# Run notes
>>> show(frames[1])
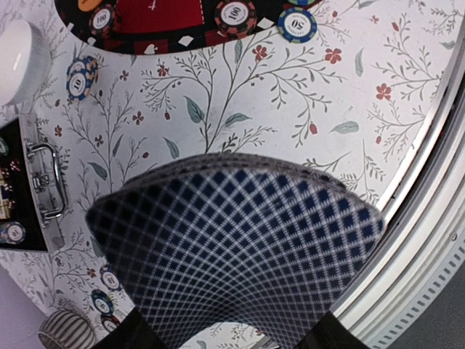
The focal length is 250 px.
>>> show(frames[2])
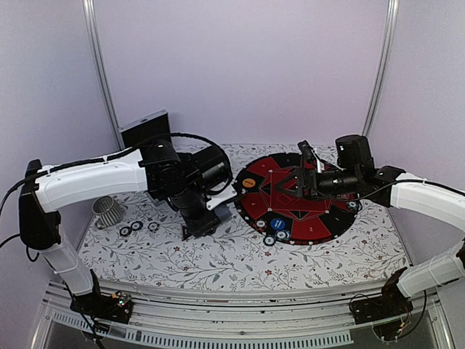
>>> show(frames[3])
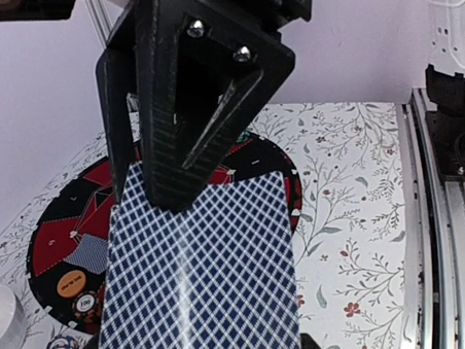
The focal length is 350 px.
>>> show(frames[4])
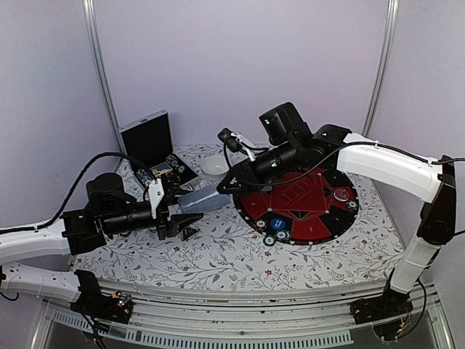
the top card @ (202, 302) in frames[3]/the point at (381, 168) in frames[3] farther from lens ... The point at (381, 168) in frames[3].
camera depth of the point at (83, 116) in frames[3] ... 808mm.
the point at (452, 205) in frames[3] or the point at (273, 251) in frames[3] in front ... The point at (273, 251) in frames[3].
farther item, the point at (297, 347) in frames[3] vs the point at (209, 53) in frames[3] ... The point at (209, 53) in frames[3].
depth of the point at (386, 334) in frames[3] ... 314mm.
